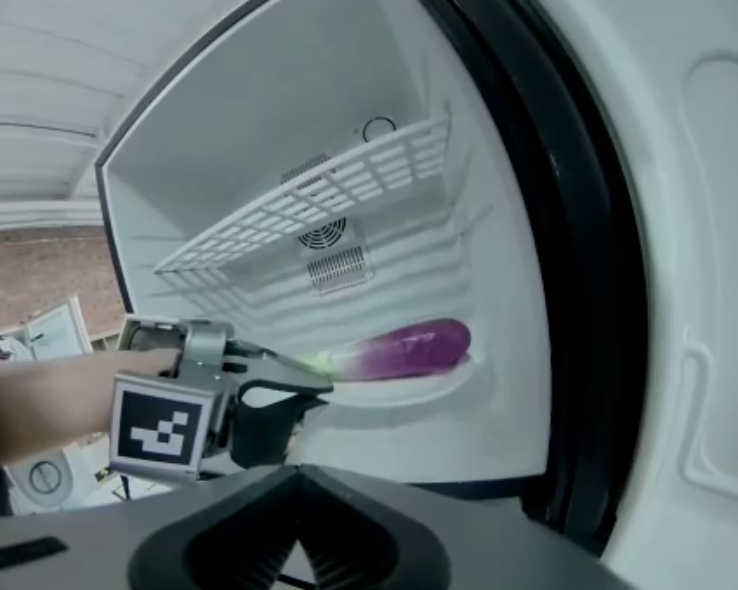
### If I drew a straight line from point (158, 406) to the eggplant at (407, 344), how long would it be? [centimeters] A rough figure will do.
20 centimeters.

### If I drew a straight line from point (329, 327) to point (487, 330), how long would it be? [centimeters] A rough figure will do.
23 centimeters.

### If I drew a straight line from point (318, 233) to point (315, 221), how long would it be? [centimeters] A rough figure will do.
4 centimeters.

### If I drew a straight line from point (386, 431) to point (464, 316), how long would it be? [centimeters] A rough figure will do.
20 centimeters.

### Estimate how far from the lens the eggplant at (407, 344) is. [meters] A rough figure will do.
0.24 meters.

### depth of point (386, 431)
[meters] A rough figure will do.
0.25 meters.

